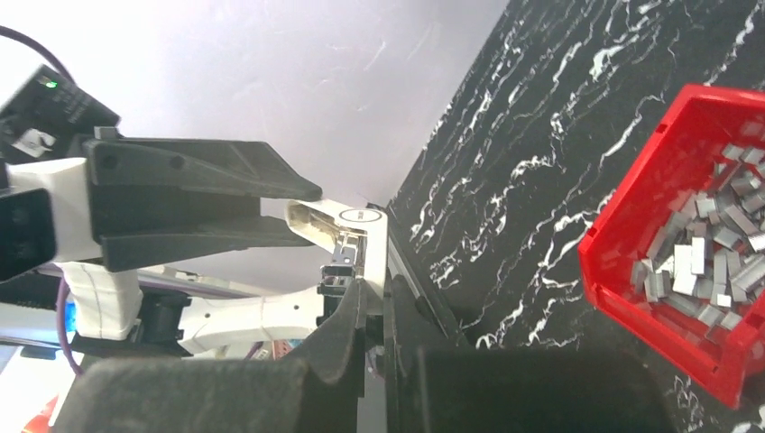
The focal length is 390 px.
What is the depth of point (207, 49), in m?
0.610
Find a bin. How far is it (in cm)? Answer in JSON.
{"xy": [631, 271], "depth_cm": 33.2}
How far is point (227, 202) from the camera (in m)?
0.244
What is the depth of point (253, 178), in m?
0.227
